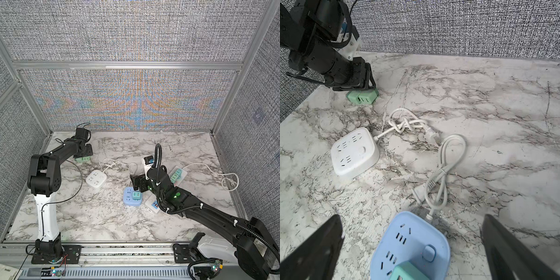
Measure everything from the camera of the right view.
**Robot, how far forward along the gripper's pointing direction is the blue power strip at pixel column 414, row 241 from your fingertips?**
around 7.5cm

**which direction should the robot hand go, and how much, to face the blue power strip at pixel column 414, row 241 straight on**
0.1cm to the left and 14.0cm down

